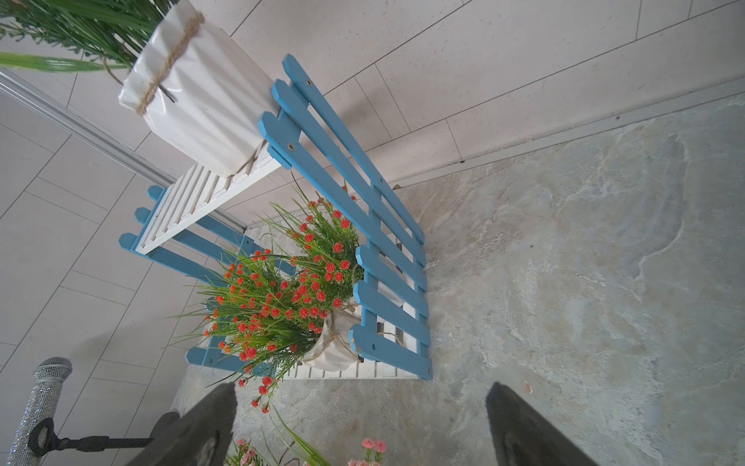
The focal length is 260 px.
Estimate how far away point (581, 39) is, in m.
0.30
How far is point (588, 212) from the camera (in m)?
0.31
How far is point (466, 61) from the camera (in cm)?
34.4
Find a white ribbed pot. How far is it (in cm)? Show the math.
Pixel: (218, 86)
Edge pixels: (163, 139), (241, 48)
Size in the image = sqrt((241 - 163)^2 + (139 - 48)^2) = 120 px
Actual size ≈ 8.5 cm
Distance from the camera = focal length * actual size / size in the image = 260 * 8.5 / 120 = 18.4 cm
